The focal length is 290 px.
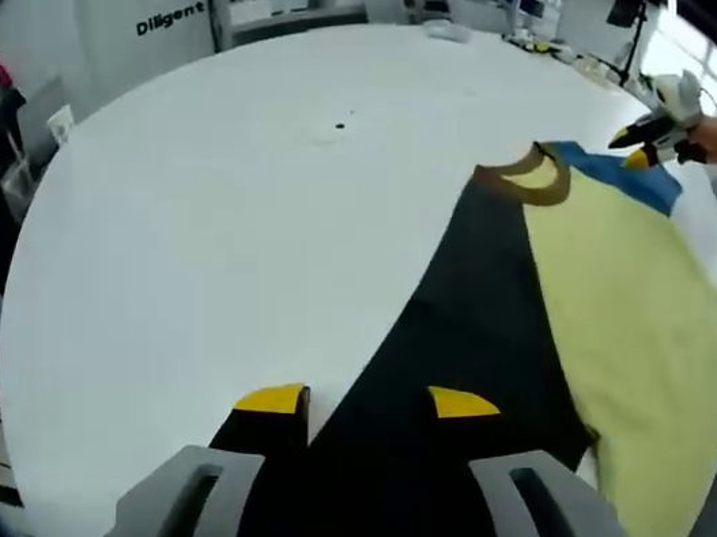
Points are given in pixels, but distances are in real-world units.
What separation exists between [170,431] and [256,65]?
1.819 feet

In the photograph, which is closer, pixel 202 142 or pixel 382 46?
pixel 202 142

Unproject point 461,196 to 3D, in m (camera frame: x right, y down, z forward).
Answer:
(0.079, -0.055, 0.206)

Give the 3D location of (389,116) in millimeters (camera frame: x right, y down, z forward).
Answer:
(33, -165, 281)

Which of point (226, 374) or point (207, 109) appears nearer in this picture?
point (226, 374)

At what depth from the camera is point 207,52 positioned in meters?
1.50

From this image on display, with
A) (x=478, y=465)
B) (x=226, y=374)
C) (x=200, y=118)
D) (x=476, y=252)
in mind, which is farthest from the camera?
(x=200, y=118)

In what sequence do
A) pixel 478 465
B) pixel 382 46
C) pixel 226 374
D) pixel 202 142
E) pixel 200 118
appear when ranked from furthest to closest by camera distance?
pixel 382 46 → pixel 200 118 → pixel 202 142 → pixel 226 374 → pixel 478 465

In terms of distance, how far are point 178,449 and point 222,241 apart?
0.448ft

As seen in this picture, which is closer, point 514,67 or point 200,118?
point 200,118

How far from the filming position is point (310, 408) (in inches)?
5.05

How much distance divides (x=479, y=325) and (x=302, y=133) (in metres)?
0.23

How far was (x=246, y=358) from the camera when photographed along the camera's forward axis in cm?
14.1

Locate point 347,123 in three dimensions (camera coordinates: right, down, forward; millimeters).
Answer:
(-12, -149, 270)

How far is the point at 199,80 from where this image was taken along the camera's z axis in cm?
39.2

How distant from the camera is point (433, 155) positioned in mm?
240

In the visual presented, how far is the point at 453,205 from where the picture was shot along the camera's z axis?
20.4cm

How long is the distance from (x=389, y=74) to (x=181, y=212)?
35.6 cm

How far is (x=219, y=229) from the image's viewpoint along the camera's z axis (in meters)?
0.19

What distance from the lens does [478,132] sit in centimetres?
27.2

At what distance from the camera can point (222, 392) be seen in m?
0.13

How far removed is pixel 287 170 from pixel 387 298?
0.14 metres

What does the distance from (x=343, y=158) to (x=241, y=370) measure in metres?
0.18
